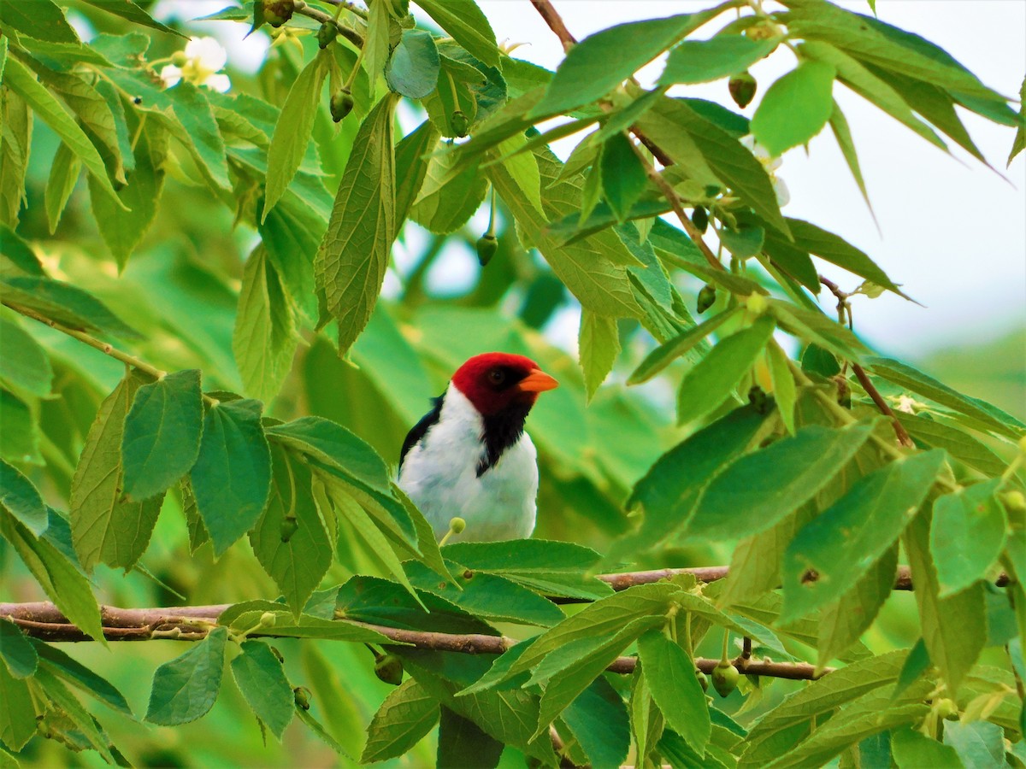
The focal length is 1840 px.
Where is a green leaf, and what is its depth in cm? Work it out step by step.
Location: (361, 227)
Endpoints: (339, 353), (384, 96)
Size in pixels = sqrt((384 - 339)^2 + (353 - 96)^2) = 261 px
Real size: about 7.8 cm
Distance from the camera = focal length * real size / size in pixels = 1840 * 7.8 / 261 = 55.0 cm
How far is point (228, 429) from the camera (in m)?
0.536
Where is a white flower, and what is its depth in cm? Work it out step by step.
Location: (198, 65)
Endpoints: (160, 70), (227, 61)
Size in pixels = sqrt((227 - 160)^2 + (70 - 61)^2) = 68 px
Real size: about 2.5 cm
Distance from the camera = focal length * real size / size in pixels = 1840 * 2.5 / 68 = 67.6 cm
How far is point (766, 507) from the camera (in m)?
0.446
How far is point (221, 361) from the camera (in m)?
0.870
